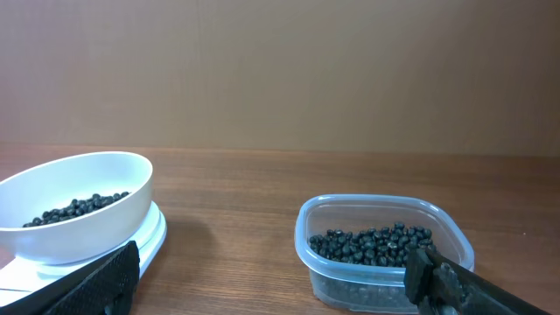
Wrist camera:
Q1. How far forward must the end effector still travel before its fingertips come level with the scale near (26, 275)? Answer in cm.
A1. 14.5cm

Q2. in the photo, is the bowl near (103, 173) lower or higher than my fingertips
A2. Higher

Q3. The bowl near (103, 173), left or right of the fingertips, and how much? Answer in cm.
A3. Left: 24.1cm

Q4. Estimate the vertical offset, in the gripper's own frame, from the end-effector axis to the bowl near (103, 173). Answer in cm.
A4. Down: 11.1cm

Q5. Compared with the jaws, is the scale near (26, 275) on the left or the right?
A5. Left

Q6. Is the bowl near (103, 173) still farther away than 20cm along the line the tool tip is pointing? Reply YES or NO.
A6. YES

